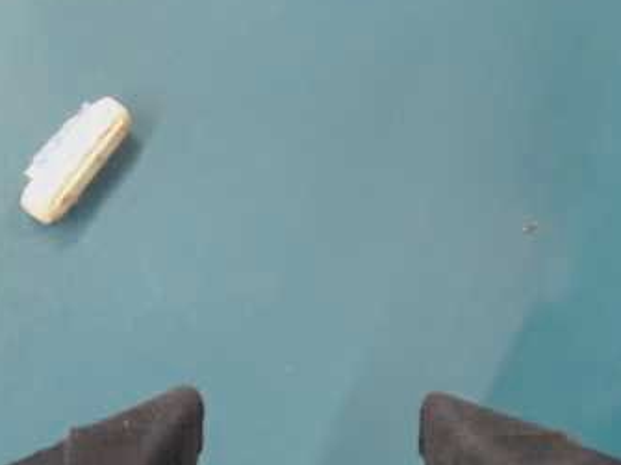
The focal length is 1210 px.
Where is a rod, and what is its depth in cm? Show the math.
Pixel: (76, 160)
Edge pixels: (49, 139), (96, 176)
Apparent span = sqrt((96 - 49)^2 + (176 - 139)^2) = 60 px
Real span ≈ 1.1 cm
Distance = focal length * real span / apparent span = 1210 * 1.1 / 60 = 22.2 cm
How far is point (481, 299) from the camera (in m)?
0.220
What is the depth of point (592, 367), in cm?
22.0
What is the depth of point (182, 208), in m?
0.215
